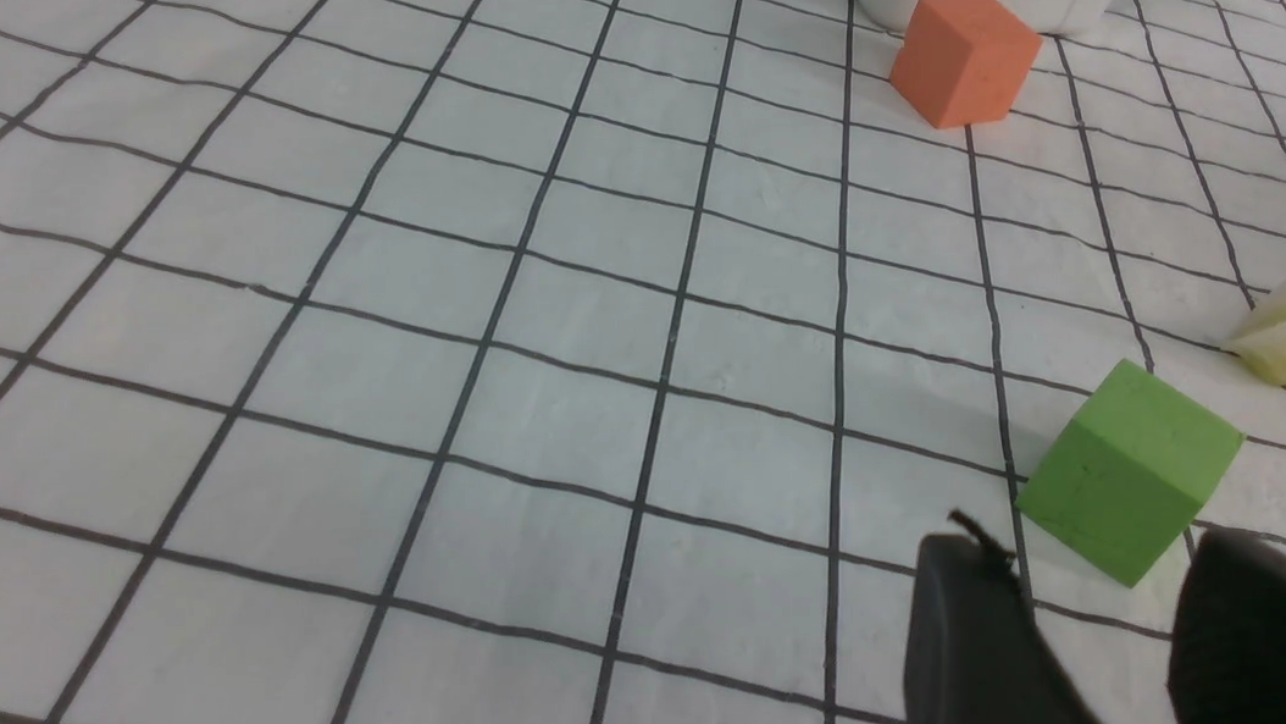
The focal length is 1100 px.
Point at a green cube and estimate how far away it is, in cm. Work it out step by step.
Position in the image: (1132, 470)
Opposite edges: (1074, 550), (1184, 395)
Apparent size = √((1184 − 1074)² + (550 − 395)²) = 190 px
Physical size ≈ 4.7 cm
Distance = focal length × physical size / apparent size = 1100 × 4.7 / 190 = 27.2 cm
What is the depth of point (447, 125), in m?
0.353
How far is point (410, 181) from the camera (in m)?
0.329
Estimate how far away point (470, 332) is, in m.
0.289
